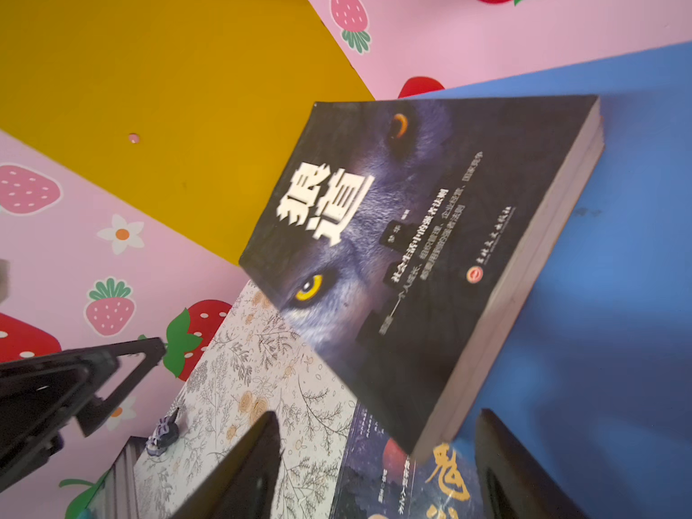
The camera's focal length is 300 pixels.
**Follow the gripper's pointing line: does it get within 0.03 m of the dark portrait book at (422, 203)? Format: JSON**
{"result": false}

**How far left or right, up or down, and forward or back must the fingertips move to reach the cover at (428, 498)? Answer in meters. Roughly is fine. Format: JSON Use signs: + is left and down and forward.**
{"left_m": -0.04, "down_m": 0.17, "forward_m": 0.06}

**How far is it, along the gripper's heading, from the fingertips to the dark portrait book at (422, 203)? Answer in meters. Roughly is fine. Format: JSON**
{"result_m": 0.08}

